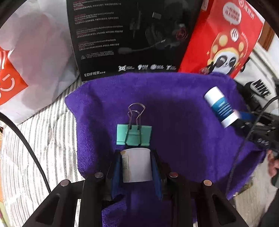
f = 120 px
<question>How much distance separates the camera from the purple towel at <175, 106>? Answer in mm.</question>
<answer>approximately 186 millimeters</answer>
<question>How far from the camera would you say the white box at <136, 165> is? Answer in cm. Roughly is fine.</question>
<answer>approximately 9 centimeters</answer>
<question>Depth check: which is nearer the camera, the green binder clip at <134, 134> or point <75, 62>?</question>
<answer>the green binder clip at <134, 134></answer>
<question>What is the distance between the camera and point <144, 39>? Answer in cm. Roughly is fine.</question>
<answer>approximately 16 centimeters</answer>
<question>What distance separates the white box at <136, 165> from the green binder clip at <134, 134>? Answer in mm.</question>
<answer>approximately 47 millimeters</answer>
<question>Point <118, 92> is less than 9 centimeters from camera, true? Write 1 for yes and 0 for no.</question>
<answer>0</answer>
